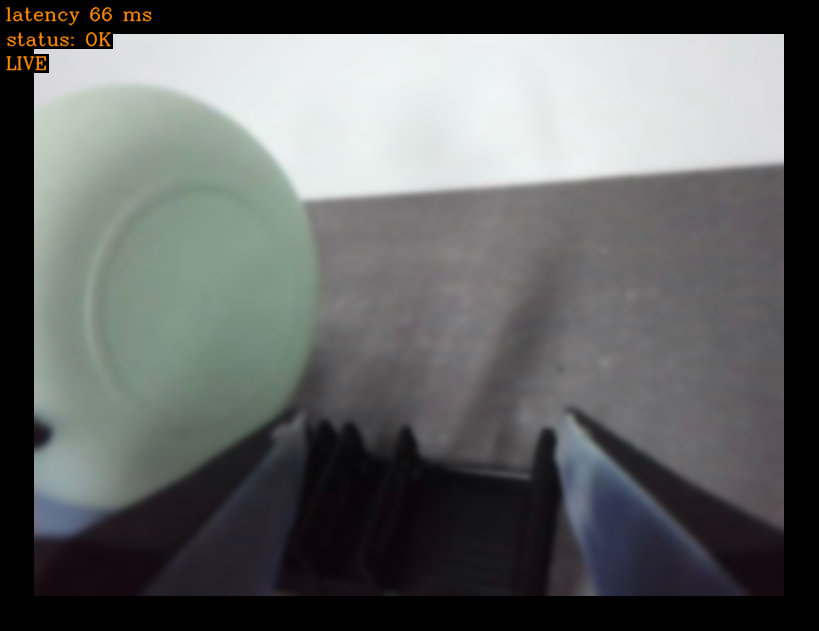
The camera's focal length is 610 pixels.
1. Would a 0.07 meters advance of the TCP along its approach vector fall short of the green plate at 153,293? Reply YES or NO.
YES
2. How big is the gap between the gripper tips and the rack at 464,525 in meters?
0.367
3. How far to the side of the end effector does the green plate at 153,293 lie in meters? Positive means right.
-0.115
